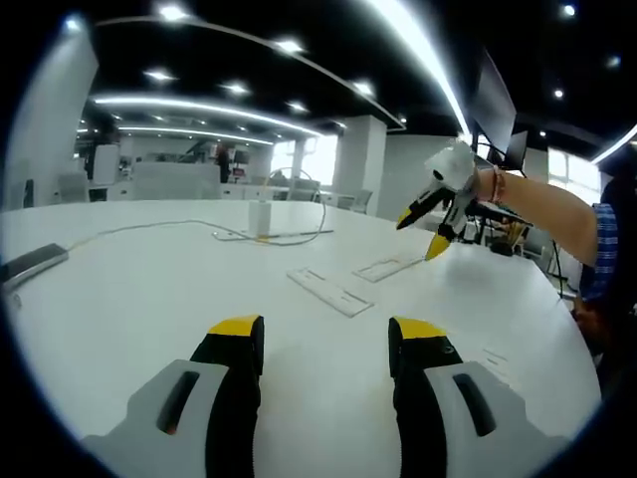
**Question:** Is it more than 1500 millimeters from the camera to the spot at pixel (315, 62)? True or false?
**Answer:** True.

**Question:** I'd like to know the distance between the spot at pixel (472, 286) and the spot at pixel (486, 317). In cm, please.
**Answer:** They're about 10.4 centimeters apart.

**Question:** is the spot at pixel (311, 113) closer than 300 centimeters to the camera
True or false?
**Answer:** False.

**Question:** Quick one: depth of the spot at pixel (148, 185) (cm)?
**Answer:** 71.4 centimeters from the camera.

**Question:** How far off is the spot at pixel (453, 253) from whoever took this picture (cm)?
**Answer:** I'd estimate 47.7 centimeters.

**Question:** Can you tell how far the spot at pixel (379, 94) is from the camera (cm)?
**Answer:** Looks like 293.7 centimeters.

